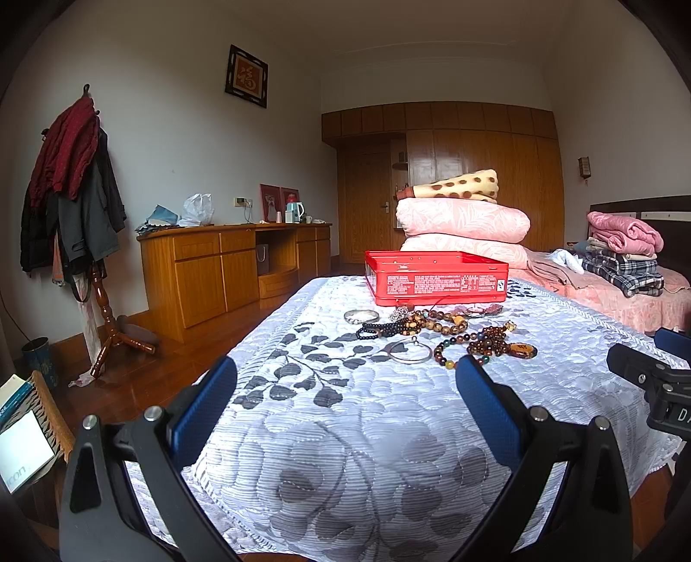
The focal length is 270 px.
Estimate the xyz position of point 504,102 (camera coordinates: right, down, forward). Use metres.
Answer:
(2.311, -2.667, 2.710)

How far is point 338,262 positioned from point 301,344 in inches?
166.29

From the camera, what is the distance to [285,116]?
9.487 feet

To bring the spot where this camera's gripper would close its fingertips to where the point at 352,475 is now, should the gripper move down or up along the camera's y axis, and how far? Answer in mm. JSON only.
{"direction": "down", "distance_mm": 71}

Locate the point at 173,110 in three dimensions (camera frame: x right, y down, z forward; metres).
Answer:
(-1.405, -1.402, 1.460)

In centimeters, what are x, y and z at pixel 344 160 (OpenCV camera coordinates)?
(-5.3, -217.3, 431.6)

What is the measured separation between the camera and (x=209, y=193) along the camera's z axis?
201.9 cm

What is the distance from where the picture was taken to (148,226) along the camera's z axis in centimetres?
127.1

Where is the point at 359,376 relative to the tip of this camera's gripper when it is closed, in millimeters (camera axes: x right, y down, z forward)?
(11, 44, 88)

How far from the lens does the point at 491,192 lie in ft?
3.761

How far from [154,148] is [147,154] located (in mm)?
84

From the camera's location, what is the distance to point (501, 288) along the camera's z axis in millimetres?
422

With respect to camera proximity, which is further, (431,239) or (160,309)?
(160,309)

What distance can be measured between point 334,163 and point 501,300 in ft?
14.634

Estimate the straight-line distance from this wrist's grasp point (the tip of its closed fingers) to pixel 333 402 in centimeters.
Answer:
7.3

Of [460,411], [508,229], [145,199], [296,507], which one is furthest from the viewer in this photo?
[145,199]

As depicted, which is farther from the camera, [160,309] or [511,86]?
[511,86]

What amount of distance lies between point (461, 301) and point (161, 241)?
163.8 centimetres

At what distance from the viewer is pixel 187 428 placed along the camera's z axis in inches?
2.38

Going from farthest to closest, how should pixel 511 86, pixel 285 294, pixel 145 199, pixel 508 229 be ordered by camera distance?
pixel 511 86 > pixel 285 294 > pixel 145 199 > pixel 508 229

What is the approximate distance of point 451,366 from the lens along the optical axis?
223 millimetres

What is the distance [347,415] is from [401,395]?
47 millimetres

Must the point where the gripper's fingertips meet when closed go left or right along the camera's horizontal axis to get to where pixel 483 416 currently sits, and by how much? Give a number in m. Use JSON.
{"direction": "right", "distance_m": 0.049}

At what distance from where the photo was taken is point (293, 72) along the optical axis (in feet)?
9.287

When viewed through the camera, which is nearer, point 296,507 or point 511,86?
point 296,507

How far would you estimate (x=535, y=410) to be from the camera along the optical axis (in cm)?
6.0

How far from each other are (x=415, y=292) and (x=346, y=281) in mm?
233
